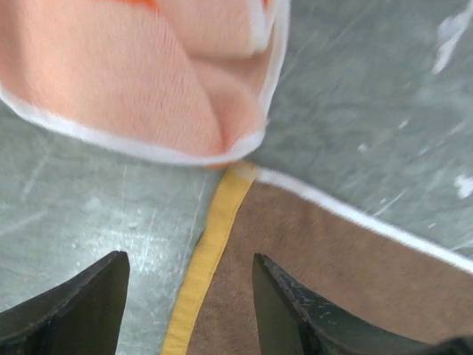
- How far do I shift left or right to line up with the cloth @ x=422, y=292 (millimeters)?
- right 137 mm
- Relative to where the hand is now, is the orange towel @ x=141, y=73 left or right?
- left
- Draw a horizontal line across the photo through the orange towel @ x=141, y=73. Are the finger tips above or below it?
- below
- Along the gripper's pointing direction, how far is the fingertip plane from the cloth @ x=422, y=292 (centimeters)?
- 2.9 cm
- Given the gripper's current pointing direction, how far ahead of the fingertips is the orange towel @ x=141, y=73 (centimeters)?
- 4.3 cm
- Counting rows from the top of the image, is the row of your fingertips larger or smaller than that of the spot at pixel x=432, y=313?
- smaller
